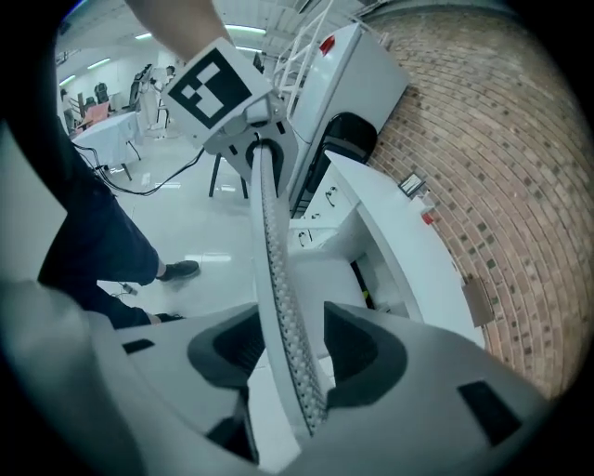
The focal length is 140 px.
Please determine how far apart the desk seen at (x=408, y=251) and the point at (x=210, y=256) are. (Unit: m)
about 1.055 m
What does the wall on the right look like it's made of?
It looks like it's made of brick or brick-style tiles.
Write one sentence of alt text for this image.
Fisheye view from a gripper in a bright indoor workspace, with a long pale strip between its jaws, white furniture and a person standing on the left.
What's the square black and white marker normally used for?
Visual tracking or pose estimation
